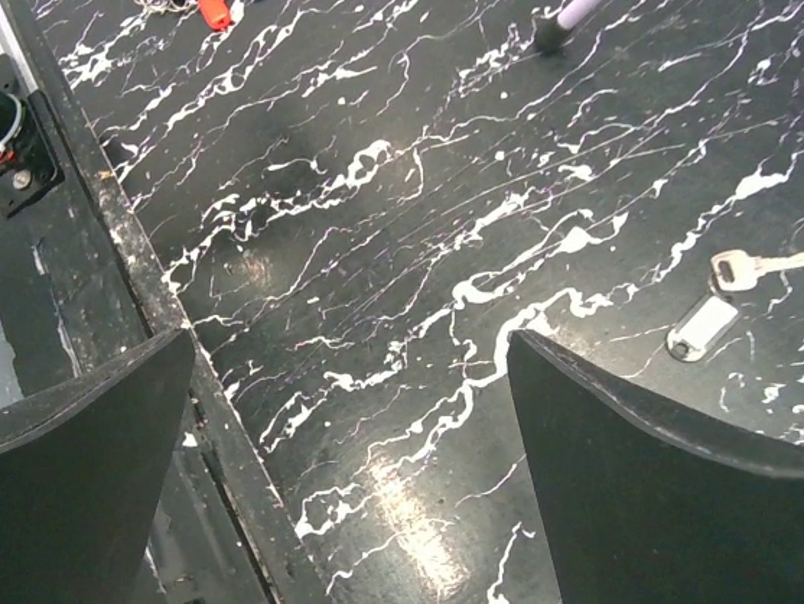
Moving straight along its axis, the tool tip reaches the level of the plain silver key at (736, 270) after 0.130 m.
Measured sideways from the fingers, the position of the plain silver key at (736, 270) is 0.224 m right.
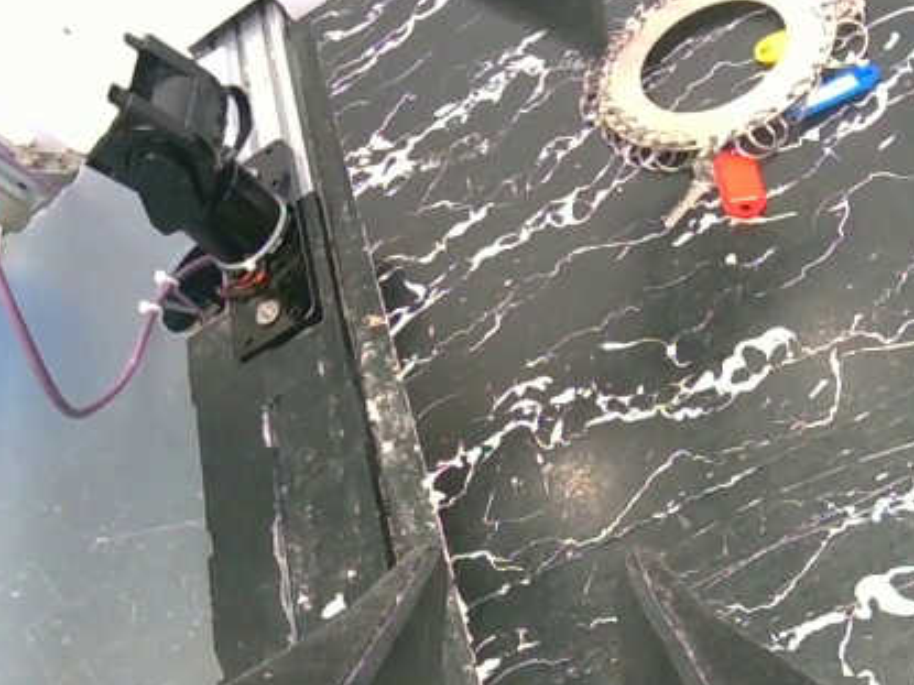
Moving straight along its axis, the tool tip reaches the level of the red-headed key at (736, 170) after 0.335 m.
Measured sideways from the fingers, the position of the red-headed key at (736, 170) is 0.107 m right.
